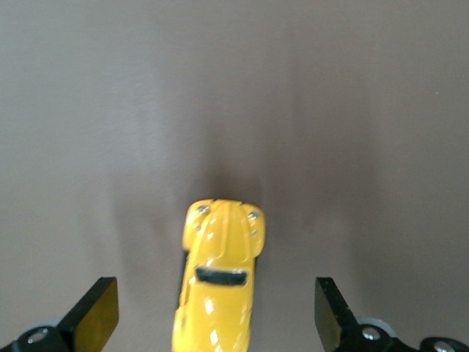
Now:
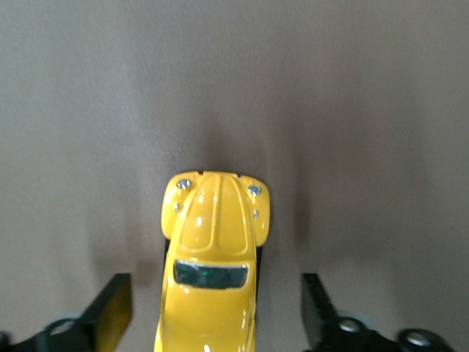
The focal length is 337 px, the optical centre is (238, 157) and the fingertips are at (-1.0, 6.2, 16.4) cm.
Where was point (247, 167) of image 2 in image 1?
[248, 197]
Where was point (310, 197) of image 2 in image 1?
[295, 220]
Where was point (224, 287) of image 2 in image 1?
[230, 286]
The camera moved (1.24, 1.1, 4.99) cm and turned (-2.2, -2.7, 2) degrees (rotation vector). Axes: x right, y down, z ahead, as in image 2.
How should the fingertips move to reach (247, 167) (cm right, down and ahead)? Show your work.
Same point in image 1: (248, 197)
Lens distortion: small
With the camera's turn undone = (248, 197) rotated by (2.2, 2.7, -2) degrees = (265, 183)
Parallax in x = 265 − 247 = 18 px
Pixels from centre = 265 − 238 = 27 px
Depth = (focal length × move right − pixels from centre × move ahead) ÷ parallax = (337 × 1.24 − 27 × 4.99) ÷ 18 = (417.88 − 134.73) ÷ 18 = 283.15 ÷ 18 = 15.7 cm
Right of the camera = (x − centre x) × depth ÷ focal length = (247 − 238) × 15.7 ÷ 337 = 0.4 cm
Down from the camera = (y − centre y) × depth ÷ focal length = (167 − 157) × 15.7 ÷ 337 = 0.5 cm
Offset = (right, down, depth) − fingertips = (0.4, 0.5, 15.7) − (-1.0, 6.2, 16.4) = (1.4, -5.7, -0.7) cm
Between the fingers? no
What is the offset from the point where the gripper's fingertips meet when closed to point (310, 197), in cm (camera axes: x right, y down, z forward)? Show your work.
Same point in image 1: (295, 220)
Lens distortion: small
With the camera's turn undone = (295, 220) rotated by (2.2, 2.7, -2) degrees = (313, 205)
Parallax in y = 205 − 197 = 8 px, too small to triangulate
Depth by eye ≈ 15.7 cm
Right of the camera = (x − centre x) × depth ÷ focal length = (310 − 238) × 15.7 ÷ 337 = 3.4 cm
Down from the camera = (y − centre y) × depth ÷ focal length = (197 − 157) × 15.7 ÷ 337 = 1.9 cm
Offset = (right, down, depth) − fingertips = (3.4, 1.9, 15.7) − (-1.0, 6.2, 16.4) = (4.4, -4.3, -0.7) cm
Between the fingers? no
